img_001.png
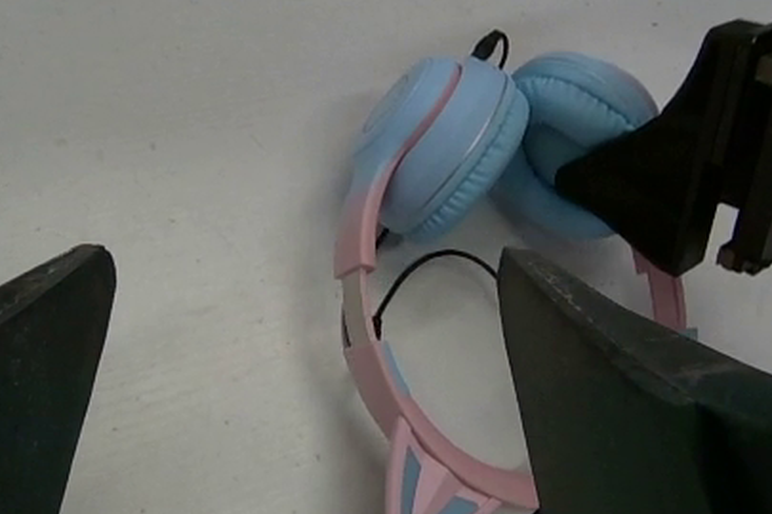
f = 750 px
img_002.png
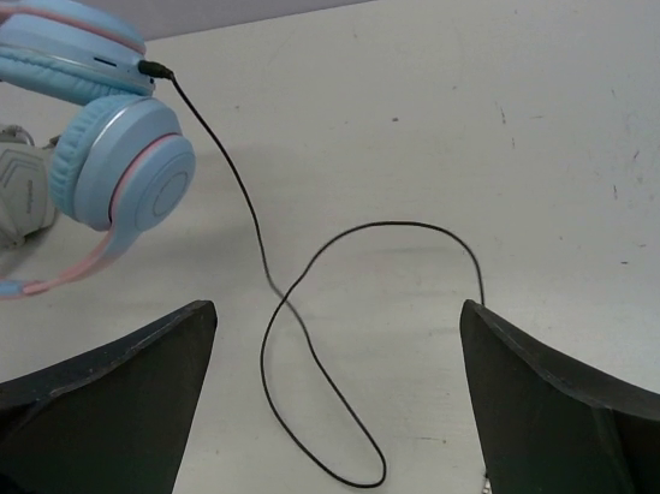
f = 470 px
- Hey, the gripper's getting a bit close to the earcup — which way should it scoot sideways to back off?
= right
